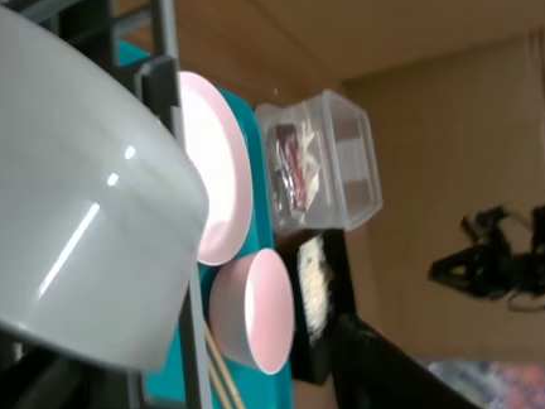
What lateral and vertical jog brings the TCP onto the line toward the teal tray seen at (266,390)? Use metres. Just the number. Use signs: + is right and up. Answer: (0.052, -0.353)
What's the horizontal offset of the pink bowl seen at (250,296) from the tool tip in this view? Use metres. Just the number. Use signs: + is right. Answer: 0.027
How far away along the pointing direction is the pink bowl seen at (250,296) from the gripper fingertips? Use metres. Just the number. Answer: 0.231
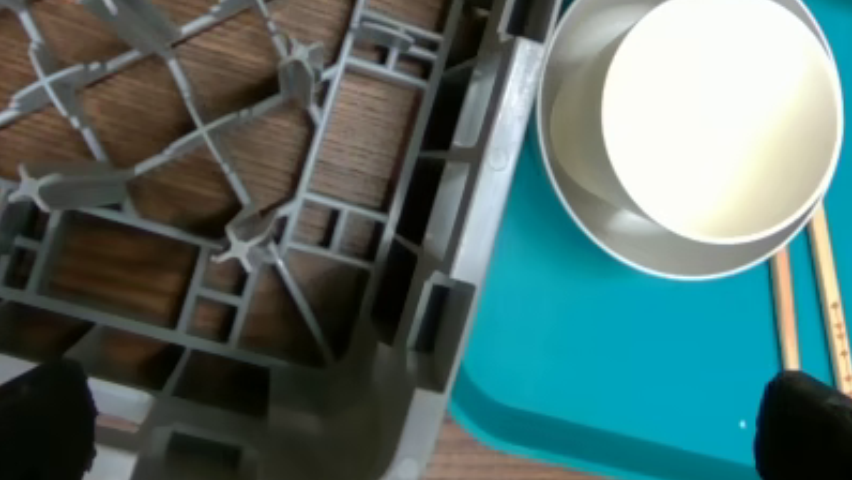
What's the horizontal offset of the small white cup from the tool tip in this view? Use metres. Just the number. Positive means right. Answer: 0.082
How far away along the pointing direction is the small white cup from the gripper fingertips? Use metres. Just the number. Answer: 0.122
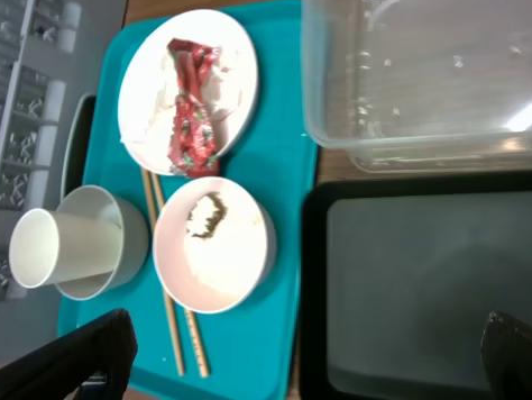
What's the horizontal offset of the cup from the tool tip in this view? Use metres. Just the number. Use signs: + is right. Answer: -0.229
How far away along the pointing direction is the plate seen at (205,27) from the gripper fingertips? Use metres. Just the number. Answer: 0.372
